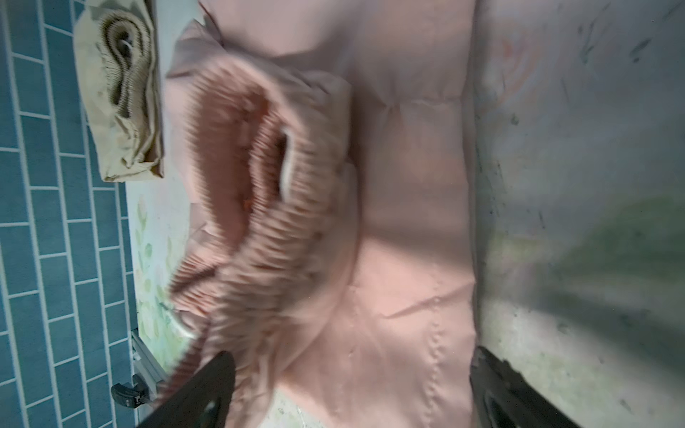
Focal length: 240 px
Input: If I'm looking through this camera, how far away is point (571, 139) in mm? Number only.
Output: 97
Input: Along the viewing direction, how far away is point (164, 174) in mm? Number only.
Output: 372
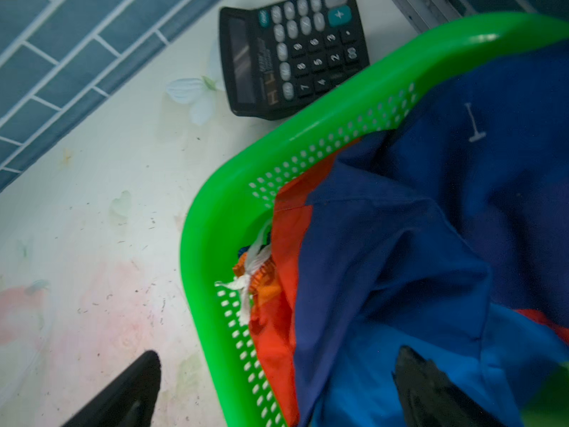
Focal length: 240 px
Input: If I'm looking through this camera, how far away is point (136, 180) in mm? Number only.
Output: 313
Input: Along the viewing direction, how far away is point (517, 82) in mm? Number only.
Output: 122
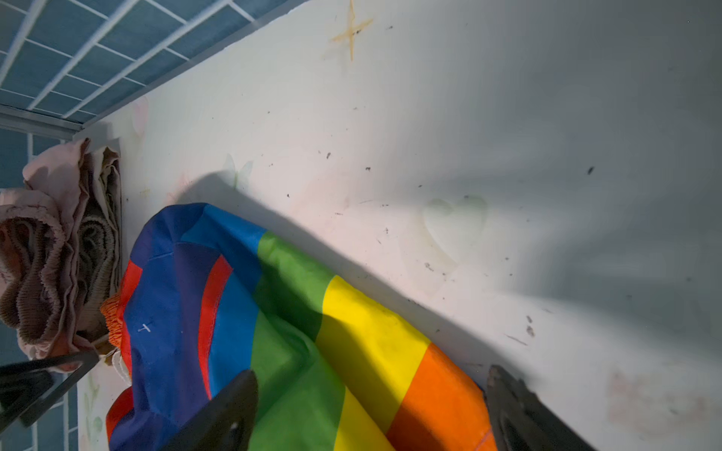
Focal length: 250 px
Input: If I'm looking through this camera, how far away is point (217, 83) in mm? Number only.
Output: 245
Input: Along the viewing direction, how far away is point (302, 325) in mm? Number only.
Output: 180
